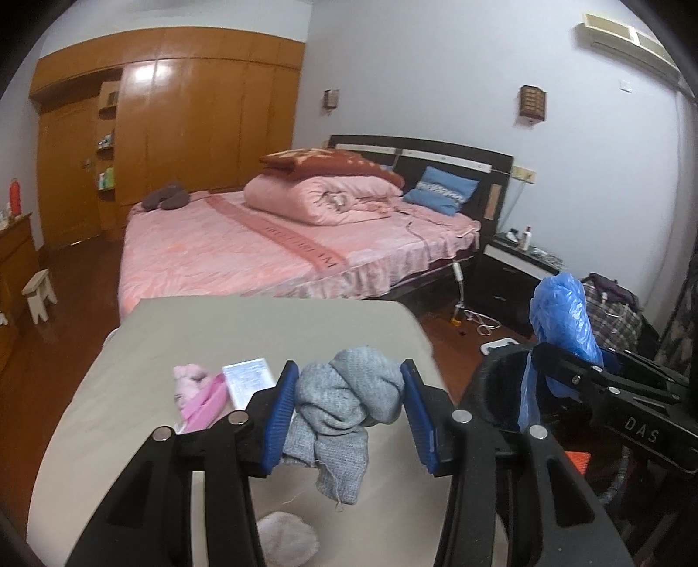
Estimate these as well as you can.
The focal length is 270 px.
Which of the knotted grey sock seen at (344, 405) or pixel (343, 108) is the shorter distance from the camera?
knotted grey sock seen at (344, 405)

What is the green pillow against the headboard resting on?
The pillow is blue, not green, and it rests on the bed.

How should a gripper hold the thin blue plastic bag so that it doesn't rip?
Gently, by a gathered part

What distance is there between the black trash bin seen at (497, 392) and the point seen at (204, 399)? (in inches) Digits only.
17.5

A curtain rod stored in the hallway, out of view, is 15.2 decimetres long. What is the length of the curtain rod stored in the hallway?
15.2 decimetres

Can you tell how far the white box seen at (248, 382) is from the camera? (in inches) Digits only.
11.2

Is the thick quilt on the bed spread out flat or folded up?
It is folded up into a thick bundle.

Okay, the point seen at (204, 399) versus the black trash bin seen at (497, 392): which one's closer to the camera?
point seen at (204, 399)

